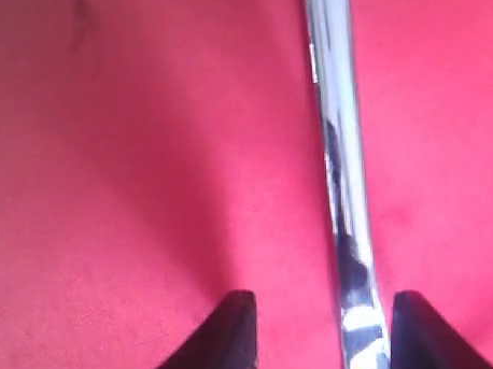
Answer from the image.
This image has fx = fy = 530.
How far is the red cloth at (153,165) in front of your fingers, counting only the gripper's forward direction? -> approx. 0.017 meters
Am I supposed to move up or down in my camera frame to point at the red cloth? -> up
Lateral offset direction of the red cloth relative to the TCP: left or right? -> left
